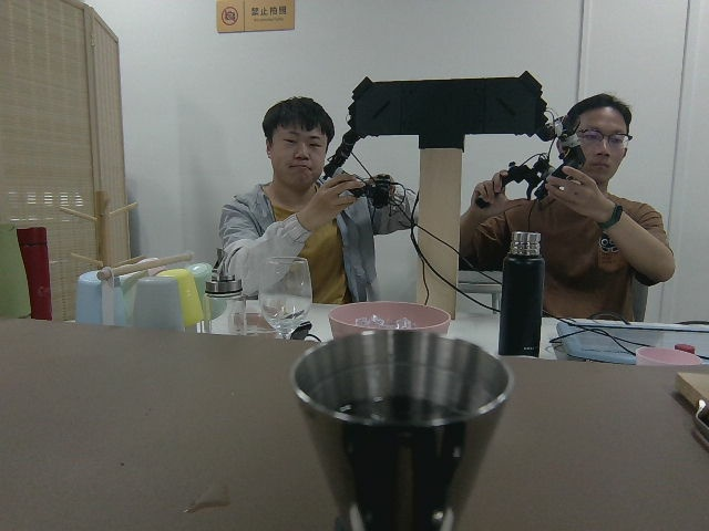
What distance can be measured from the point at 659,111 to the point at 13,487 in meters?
2.588

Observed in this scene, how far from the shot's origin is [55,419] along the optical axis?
0.417 metres

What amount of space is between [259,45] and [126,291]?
2.059 meters

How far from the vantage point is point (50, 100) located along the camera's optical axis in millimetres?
1668

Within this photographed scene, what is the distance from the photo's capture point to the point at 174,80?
2595 millimetres

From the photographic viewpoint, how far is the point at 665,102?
2223 millimetres

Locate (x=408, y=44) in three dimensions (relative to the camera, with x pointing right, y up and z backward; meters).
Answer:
(0.246, 1.040, -2.389)

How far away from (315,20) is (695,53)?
66.07 inches

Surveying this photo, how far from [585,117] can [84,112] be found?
5.476ft

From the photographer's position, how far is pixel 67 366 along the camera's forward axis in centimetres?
54.2

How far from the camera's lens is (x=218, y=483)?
33.0 centimetres

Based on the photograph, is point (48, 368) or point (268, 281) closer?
point (48, 368)

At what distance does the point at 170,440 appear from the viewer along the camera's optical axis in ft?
1.266

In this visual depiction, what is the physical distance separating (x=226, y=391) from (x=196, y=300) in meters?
0.386

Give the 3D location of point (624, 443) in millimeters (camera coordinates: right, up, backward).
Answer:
(205, -133, -391)

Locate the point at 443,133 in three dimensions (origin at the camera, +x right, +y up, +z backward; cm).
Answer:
(19.9, 30.5, -115.9)

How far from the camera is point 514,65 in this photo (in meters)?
2.323

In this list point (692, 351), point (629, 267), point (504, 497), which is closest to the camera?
point (504, 497)

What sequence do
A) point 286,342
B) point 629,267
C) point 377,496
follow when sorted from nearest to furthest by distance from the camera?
point 377,496 → point 286,342 → point 629,267

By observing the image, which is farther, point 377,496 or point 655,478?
point 655,478

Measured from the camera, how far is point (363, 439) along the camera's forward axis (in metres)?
0.172

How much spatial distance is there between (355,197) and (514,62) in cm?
153.4

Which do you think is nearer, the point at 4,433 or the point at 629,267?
the point at 4,433
